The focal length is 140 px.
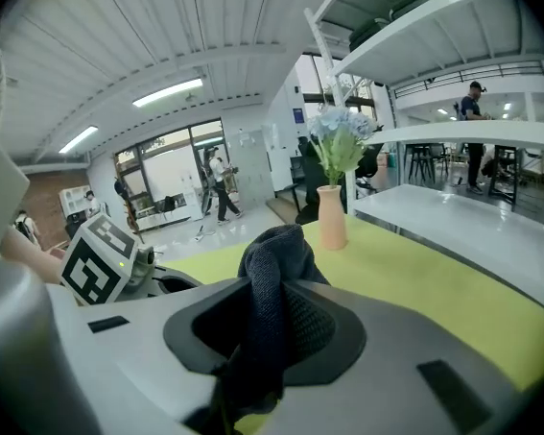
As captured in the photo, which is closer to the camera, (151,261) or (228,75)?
(151,261)

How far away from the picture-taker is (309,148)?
4.926 ft

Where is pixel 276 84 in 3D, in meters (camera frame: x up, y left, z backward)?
(2.827, -0.135, -2.401)

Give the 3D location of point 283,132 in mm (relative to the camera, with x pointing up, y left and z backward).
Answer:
(2283, -330, -3576)

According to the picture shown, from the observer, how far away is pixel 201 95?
2.465m

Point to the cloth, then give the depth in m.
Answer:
[273, 277], 0.096 m

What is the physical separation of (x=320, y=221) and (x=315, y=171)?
136.9 cm

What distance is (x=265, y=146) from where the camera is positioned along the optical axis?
128.80 inches

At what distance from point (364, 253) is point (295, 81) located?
16.377 feet

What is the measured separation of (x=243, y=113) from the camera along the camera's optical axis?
327.6 cm

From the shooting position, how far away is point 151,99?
4.868ft

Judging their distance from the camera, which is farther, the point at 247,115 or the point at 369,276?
the point at 247,115

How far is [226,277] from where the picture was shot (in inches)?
11.41

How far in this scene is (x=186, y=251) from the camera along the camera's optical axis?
2.255 meters

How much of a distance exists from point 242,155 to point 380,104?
5620 mm

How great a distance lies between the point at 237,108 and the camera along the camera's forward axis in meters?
3.198

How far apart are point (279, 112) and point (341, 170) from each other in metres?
4.201

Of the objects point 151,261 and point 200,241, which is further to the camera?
point 200,241
